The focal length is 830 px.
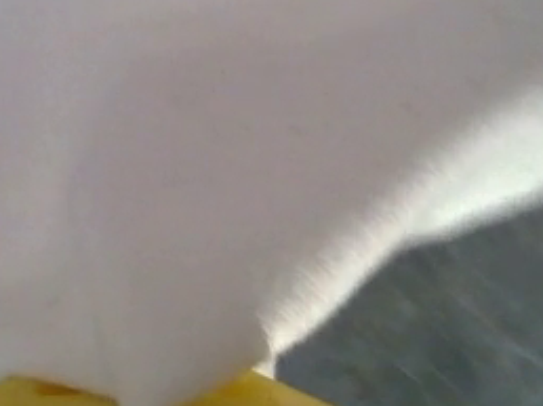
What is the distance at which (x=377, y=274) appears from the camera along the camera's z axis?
32.0 centimetres

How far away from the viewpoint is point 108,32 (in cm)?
32.1

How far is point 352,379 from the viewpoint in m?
0.318

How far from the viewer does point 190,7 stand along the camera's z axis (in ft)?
1.021

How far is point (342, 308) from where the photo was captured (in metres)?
0.321

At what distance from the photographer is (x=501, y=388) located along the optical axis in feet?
1.023

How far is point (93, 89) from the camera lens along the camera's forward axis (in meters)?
0.312

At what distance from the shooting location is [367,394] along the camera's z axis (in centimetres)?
31.8

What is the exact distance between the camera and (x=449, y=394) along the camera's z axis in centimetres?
31.4
